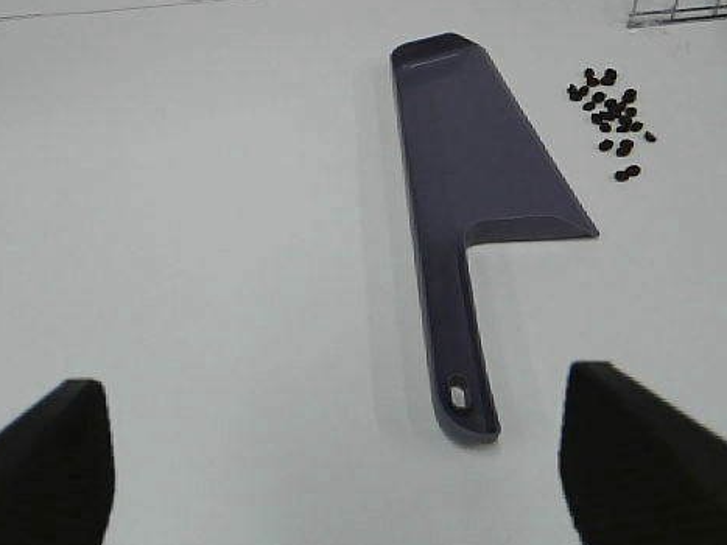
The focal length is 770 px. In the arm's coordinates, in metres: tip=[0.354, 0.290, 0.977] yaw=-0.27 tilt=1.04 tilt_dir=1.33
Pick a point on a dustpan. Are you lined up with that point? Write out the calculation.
Dustpan: pixel (488, 162)
Where the gripper would land if lowered straight down: below the image
Gap right in the image ≈ 0.098 m
Gap up in the image ≈ 0.288 m
Image right, in the arm's axes = (cos(yaw), sin(yaw)) = (cos(-0.27), sin(-0.27)) = (0.964, -0.267)
Image up, in the arm's axes = (-sin(yaw), cos(yaw)) = (0.267, 0.964)
Move = gap right * image right + gap up * image up = 0.098 * (0.964, -0.267) + 0.288 * (0.267, 0.964) = (0.171, 0.251) m
Target = tip + move = (0.354, 0.290) + (0.171, 0.251) = (0.525, 0.541) m
Distance to move = sqrt(0.171^2 + 0.251^2) = 0.304 m
Lined up (within 0.02 m)? 0.304 >= 0.02, so no
